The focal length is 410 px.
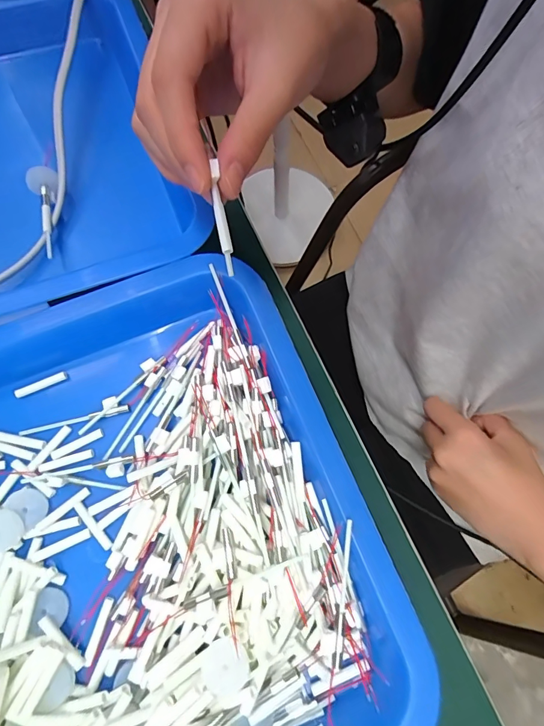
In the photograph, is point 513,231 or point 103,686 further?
point 513,231

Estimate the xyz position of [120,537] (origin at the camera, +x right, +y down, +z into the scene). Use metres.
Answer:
(-0.081, 0.093, 0.224)

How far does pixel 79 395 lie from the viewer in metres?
0.25

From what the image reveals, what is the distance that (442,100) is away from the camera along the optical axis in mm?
297

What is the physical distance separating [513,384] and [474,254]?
99 millimetres

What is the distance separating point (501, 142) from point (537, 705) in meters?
0.81

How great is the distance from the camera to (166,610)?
20.4cm

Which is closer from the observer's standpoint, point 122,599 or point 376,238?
point 122,599

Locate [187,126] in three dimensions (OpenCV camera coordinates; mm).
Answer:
(-34, -95, 162)

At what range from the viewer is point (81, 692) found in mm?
204

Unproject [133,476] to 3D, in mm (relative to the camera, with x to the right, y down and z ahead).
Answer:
(-73, 59, 219)

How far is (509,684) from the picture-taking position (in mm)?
681

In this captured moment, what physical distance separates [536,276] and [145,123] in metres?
0.23

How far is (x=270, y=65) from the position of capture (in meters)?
0.18

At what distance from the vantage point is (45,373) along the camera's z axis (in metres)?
0.25

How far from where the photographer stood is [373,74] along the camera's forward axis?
0.28 m

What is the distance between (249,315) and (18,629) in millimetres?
196

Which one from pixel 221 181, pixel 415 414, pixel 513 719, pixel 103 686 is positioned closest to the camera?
pixel 221 181

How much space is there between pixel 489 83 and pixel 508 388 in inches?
7.88

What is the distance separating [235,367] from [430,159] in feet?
0.77

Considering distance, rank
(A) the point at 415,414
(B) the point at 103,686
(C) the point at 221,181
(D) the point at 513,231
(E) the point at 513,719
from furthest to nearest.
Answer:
(E) the point at 513,719 → (A) the point at 415,414 → (D) the point at 513,231 → (B) the point at 103,686 → (C) the point at 221,181

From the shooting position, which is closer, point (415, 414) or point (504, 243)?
point (504, 243)

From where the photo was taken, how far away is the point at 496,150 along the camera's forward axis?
0.756ft
